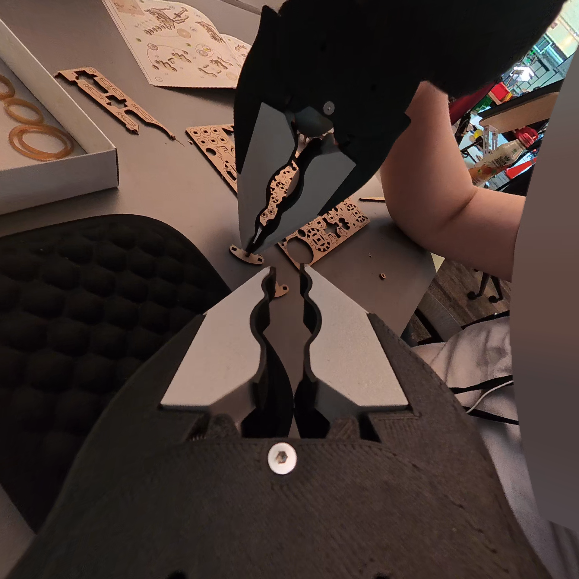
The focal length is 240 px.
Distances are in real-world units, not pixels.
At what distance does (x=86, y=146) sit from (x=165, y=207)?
61 millimetres

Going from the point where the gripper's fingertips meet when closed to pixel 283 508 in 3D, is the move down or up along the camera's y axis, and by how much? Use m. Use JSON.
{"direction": "down", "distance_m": 0.054}

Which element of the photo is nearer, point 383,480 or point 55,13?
point 383,480

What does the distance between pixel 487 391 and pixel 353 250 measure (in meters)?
0.203

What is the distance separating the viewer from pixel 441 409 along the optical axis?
0.063 meters

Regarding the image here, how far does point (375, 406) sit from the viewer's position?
64 millimetres

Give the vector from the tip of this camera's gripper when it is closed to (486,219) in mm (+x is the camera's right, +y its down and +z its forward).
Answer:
(248, -74, 153)

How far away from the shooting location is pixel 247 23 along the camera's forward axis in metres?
0.423

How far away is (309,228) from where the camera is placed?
0.266 meters

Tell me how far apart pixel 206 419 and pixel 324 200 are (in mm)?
146

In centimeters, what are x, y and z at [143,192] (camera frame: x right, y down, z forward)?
(-11.3, -7.5, 18.8)

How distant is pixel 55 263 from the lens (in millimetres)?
125

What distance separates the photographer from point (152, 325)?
0.445 feet

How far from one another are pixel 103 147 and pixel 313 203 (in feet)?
0.470

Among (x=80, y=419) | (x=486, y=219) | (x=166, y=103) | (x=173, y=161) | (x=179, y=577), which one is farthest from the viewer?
(x=486, y=219)

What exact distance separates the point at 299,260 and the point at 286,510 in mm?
209

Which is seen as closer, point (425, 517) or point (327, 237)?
point (425, 517)

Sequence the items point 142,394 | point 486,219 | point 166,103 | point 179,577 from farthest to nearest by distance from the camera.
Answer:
point 486,219 > point 166,103 > point 142,394 > point 179,577

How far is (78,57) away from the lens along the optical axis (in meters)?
0.211

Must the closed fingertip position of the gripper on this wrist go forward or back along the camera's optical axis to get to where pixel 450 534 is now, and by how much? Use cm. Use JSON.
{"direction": "back", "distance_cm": 11.2}

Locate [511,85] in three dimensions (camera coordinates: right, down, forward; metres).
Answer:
(3.533, -3.245, 3.859)

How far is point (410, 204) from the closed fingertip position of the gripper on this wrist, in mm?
254

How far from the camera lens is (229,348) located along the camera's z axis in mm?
81

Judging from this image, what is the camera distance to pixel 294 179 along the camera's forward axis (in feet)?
0.678

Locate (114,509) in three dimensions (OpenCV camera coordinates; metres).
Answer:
(-0.032, 0.040, 0.044)

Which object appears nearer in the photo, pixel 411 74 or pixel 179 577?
pixel 179 577

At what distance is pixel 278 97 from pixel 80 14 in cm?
27.8
